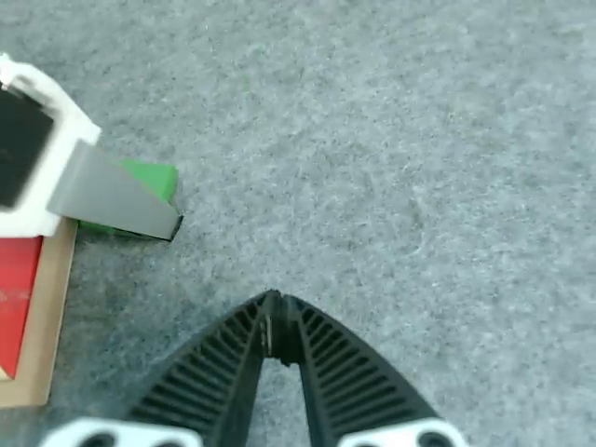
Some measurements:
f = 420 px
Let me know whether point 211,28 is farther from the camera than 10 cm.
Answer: Yes.
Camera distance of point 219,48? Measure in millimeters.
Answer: About 239 mm.
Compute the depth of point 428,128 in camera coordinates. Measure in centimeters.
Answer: About 19.7 cm.
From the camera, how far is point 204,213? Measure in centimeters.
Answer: About 19.3 cm.
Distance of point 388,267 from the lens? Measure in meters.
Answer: About 0.171 m.
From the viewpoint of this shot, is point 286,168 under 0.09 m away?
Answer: No.
